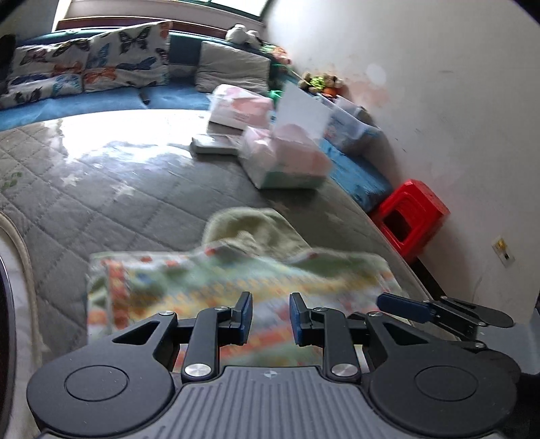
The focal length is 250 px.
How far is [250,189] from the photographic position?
326 millimetres

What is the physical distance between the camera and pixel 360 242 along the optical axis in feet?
1.134

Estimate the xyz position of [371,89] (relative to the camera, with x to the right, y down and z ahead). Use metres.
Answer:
(0.700, -1.044, 1.447)

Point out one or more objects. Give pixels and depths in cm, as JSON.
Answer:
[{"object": "glossy grey quilted worktop", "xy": [101, 189], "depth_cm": 22.4}]

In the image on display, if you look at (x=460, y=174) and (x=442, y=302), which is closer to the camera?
(x=442, y=302)

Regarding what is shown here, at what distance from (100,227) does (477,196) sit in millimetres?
1628

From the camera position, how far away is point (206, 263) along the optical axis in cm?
18.9

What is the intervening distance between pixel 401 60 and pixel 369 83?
310 mm

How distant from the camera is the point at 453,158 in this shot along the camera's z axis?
3.777ft

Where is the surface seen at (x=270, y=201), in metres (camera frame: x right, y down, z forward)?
(-0.003, -0.048, 0.327)

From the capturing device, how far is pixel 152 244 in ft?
0.695

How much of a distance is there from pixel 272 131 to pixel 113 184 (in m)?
0.209

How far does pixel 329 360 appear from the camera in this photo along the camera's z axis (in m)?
0.066

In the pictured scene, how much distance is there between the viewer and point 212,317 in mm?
94

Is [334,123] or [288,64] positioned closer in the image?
[334,123]

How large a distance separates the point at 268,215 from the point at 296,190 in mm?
124

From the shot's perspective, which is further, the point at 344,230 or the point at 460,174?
the point at 460,174

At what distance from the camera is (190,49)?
1.337m
